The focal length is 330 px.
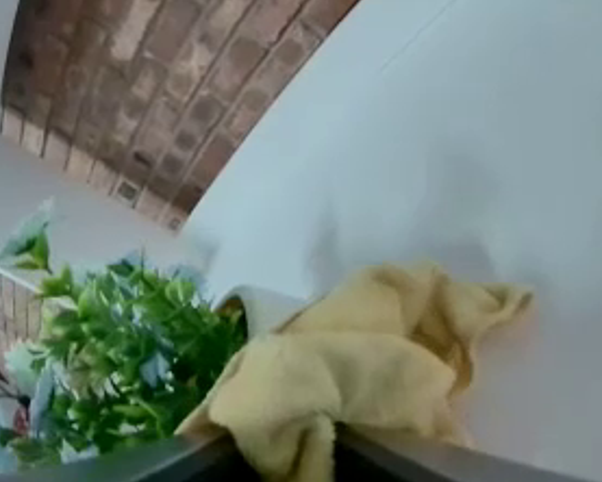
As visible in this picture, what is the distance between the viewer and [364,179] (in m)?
0.315

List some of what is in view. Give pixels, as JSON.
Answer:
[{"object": "green leaves", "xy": [116, 352]}, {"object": "yellow cloth", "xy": [366, 341]}]

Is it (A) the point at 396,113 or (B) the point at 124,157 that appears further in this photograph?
(B) the point at 124,157

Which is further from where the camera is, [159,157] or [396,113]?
[159,157]

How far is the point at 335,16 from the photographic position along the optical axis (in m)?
0.440

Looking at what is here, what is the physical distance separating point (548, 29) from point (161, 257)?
2.067ft

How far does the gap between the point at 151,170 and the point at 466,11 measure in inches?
23.48

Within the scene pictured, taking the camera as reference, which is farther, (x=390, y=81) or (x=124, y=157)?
(x=124, y=157)

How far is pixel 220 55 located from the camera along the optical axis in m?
0.484

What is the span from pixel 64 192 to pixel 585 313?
27.74 inches

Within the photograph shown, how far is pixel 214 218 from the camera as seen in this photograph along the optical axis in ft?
2.003

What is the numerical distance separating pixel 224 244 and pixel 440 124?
1.520 ft

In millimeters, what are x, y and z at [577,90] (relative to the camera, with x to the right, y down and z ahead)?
(162, -91, 154)

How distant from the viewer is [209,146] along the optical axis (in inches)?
23.50

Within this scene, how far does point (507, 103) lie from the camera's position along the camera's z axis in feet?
0.669

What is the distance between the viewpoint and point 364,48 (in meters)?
0.399

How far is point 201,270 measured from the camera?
0.626 metres

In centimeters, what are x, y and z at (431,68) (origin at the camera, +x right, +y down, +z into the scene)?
(13.5, -18.0, 31.1)
